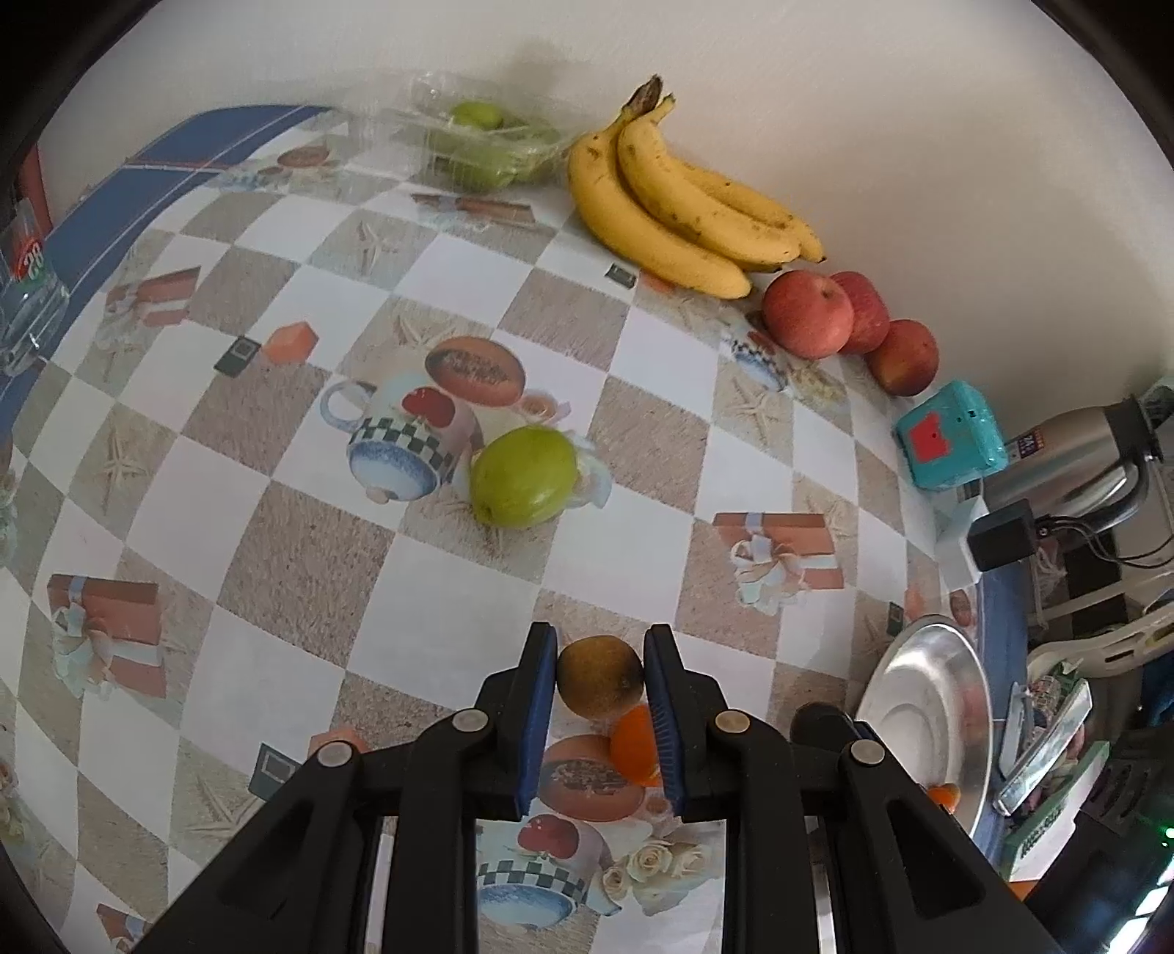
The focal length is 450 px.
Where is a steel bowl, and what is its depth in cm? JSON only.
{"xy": [927, 697], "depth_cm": 25.6}
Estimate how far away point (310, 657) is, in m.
0.147
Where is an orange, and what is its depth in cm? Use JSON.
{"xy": [633, 743], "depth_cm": 15.7}
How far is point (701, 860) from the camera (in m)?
0.169
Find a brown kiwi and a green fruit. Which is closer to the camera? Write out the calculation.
Brown kiwi: at (601, 674), depth ≈ 10.8 cm
Green fruit: at (523, 478), depth ≈ 17.0 cm
Comparison: 10.8 < 17.0
Closer: brown kiwi
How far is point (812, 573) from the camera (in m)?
0.248
